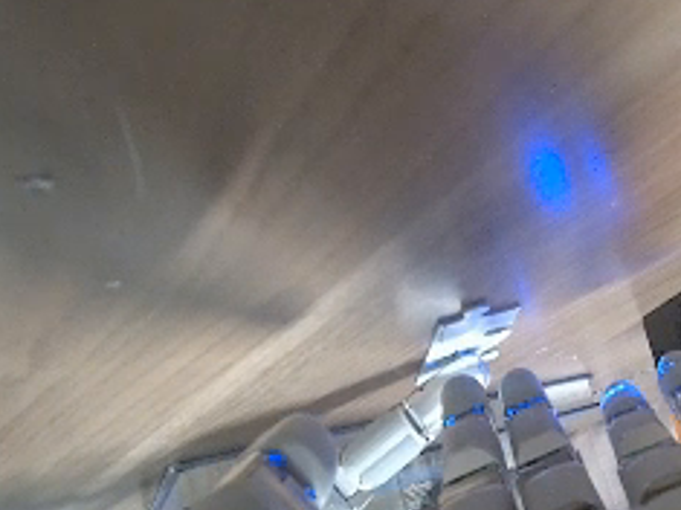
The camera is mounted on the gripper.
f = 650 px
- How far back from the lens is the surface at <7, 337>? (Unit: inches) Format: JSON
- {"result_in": 5.5}
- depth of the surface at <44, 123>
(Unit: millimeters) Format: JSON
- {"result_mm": 87}
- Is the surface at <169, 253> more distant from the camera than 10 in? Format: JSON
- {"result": false}
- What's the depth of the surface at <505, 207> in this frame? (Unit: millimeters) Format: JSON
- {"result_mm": 131}
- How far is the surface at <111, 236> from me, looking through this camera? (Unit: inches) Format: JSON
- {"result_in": 4.4}
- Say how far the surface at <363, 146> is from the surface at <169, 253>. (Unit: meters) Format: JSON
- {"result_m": 0.039}
